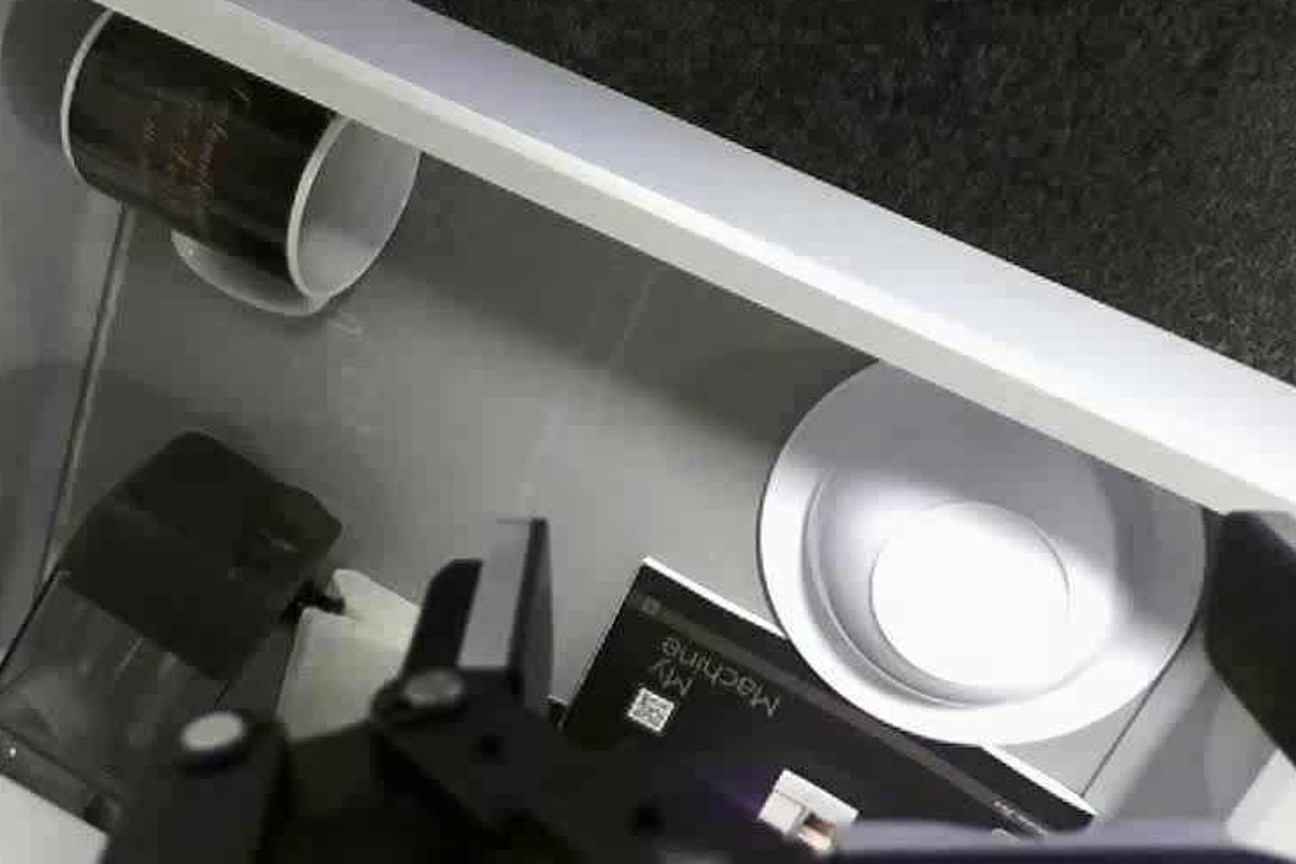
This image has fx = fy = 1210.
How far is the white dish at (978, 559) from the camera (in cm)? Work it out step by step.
Real span ≈ 16.4 cm
Edge pixels: (768, 487), (1162, 669)
Span in pixels = √((1162 - 768)² + (669 - 487)²) = 434 px
Distance = focal length × real span / span in pixels = 1210 × 16.4 / 434 = 45.7 cm
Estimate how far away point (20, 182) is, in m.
0.486
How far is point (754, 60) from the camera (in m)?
1.138
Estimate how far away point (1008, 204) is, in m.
1.111
